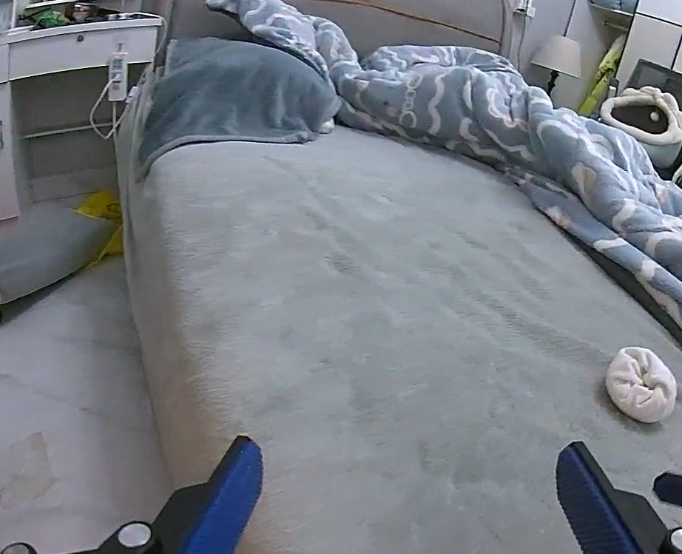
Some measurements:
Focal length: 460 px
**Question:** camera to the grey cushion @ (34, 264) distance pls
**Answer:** around 0.987 m

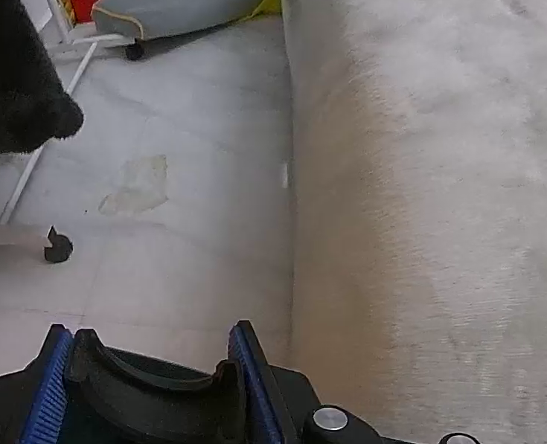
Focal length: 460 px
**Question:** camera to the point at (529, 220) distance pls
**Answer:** around 0.194 m

